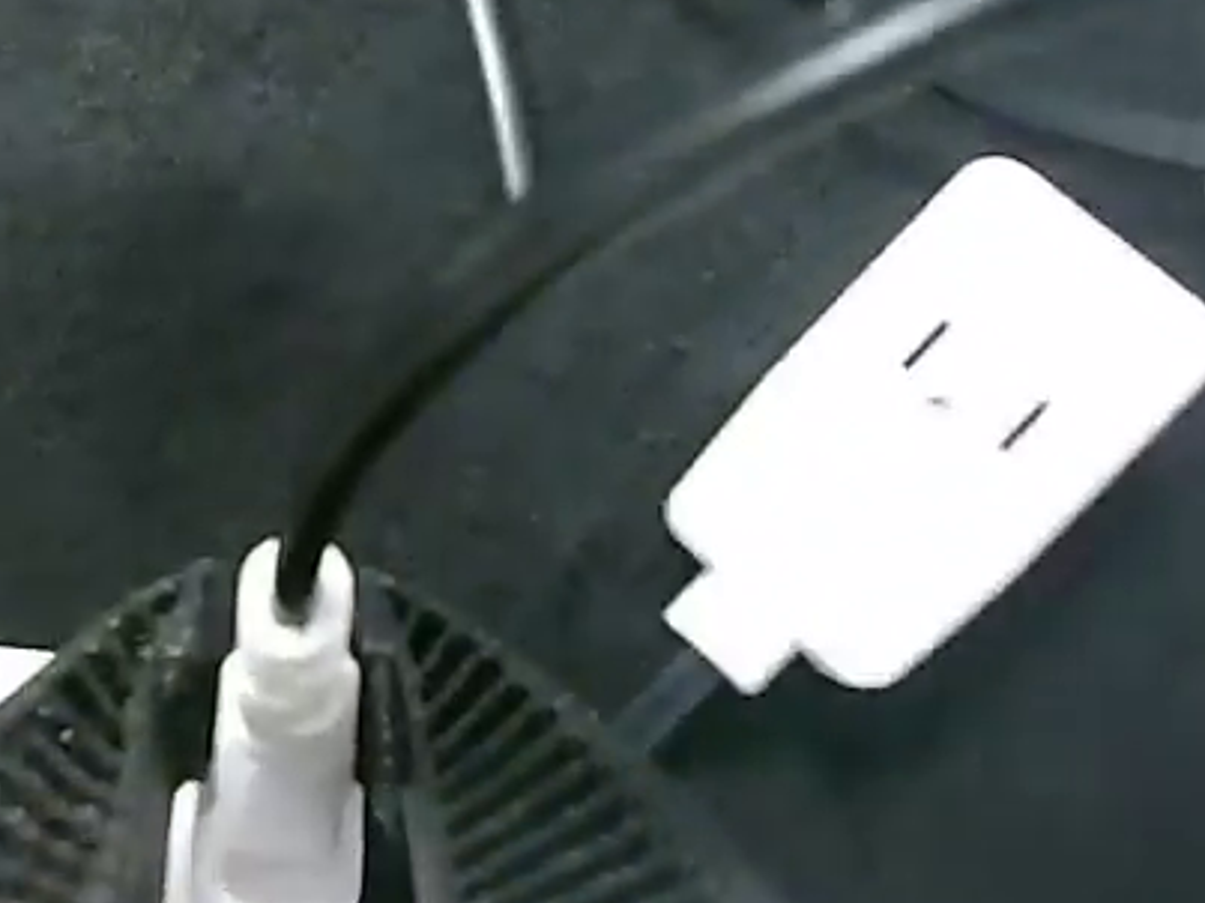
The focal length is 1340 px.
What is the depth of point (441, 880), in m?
0.096
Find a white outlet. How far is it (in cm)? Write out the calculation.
Pixel: (946, 461)
Edge pixels: (715, 664), (1120, 237)
Apparent span = sqrt((1120 - 715)**2 + (664 - 237)**2) = 589 px
Physical span ~ 6.3 cm
Depth = focal length * physical span / apparent span = 1340 * 6.3 / 589 = 14.3 cm
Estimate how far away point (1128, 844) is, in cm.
13.6
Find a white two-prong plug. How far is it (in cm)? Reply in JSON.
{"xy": [264, 793], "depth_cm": 12.1}
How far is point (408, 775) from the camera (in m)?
0.109
